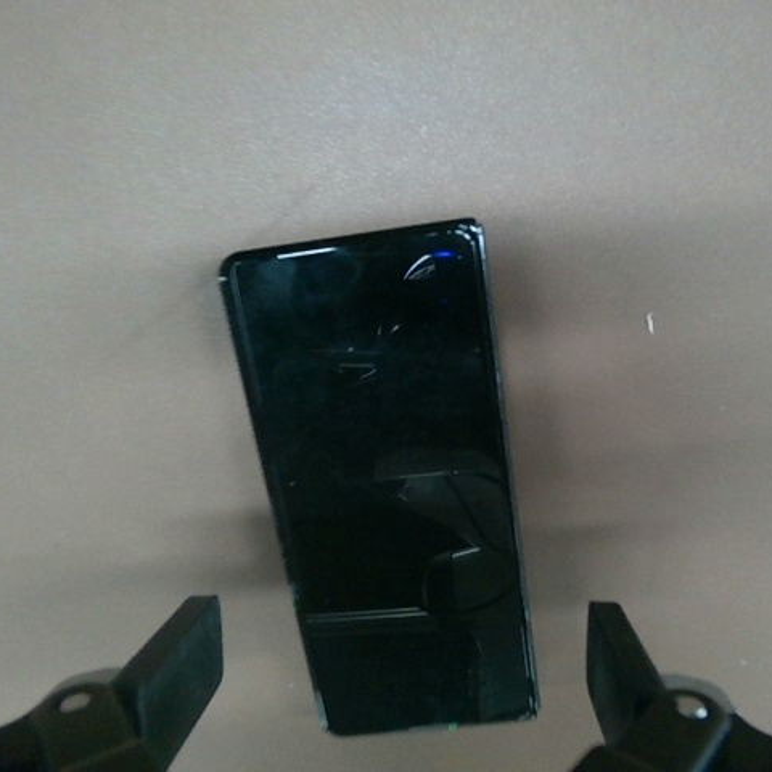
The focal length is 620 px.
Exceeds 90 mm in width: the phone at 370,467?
no

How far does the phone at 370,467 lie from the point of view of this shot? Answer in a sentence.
In camera coordinates, the phone at 370,467 has a depth of 6.7 in.

